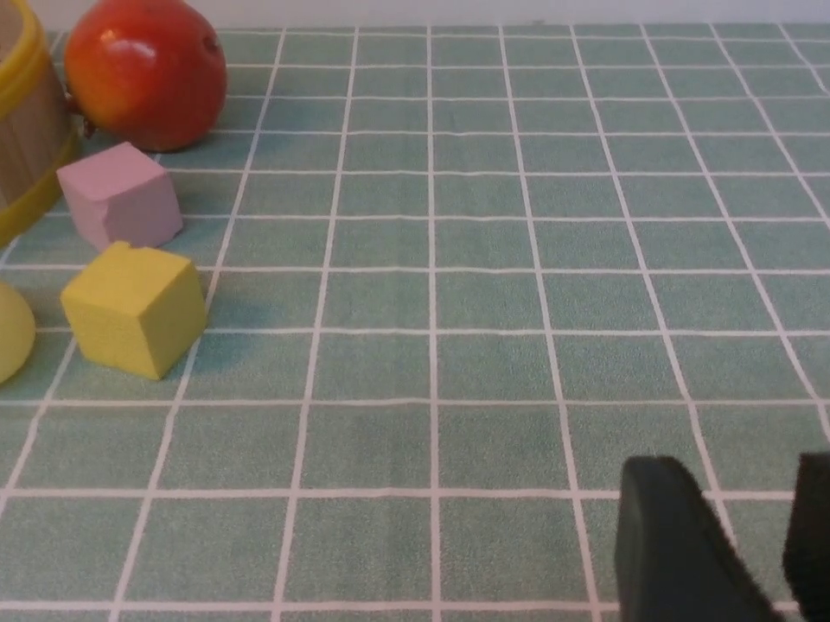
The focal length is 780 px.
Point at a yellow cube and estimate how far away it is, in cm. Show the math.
Location: (130, 301)
Endpoints: (64, 288), (205, 328)
Size in the image = √((205 − 64)² + (328 − 288)²) = 147 px
Actual size ≈ 5.5 cm
Depth = focal length × actual size / size in the image = 780 × 5.5 / 147 = 29.2 cm
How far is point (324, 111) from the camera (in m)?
0.463
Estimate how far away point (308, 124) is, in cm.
45.1
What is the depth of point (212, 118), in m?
0.417
